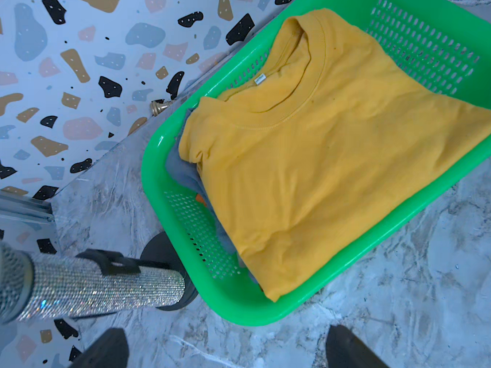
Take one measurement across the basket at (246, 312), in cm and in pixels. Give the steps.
Real span ~ 26.9 cm
Edges: (254, 36), (405, 224)
Span in pixels = sqrt((405 - 254)**2 + (224 - 36)**2) = 241 px
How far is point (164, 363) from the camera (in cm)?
34.9
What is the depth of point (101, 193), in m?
0.467
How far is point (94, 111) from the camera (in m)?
0.433
